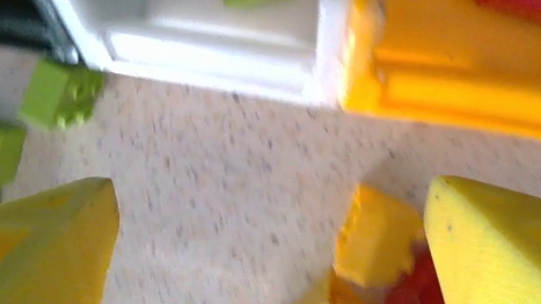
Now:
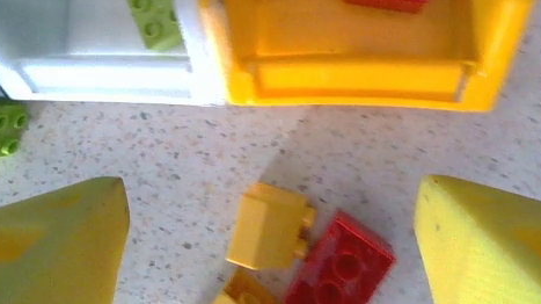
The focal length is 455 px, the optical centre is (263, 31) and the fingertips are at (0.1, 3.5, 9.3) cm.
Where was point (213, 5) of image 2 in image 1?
[371, 8]
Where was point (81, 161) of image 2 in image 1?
[162, 138]
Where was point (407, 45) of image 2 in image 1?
[540, 65]
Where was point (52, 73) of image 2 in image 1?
[140, 45]
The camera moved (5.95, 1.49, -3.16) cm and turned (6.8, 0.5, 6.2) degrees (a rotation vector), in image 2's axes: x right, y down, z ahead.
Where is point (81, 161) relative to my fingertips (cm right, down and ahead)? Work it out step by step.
Match in image 1: (162, 138)
Lens distortion: small
With the camera's turn undone = (162, 138) rotated by (-6.8, -0.5, -6.2) degrees = (170, 208)
Disparity in x = 170 - 81 = 89 px
Pixels from centre = 170 - 263 = -93 px
Depth = (focal length * move right - pixels from centre * move ahead) / disparity = (455 * 5.95 - (-93) * (-3.16)) / 89 = (2707.25 - 293.88) / 89 = 2413.37 / 89 = 27.1 cm
Right of the camera: about -11.0 cm
Down from the camera: about 7.9 cm
Offset = (right, down, depth) - fingertips = (-11.0, 7.9, 27.1) - (0.1, 3.5, 9.3) = (-11.1, 4.4, 17.8) cm
Between the fingers? no
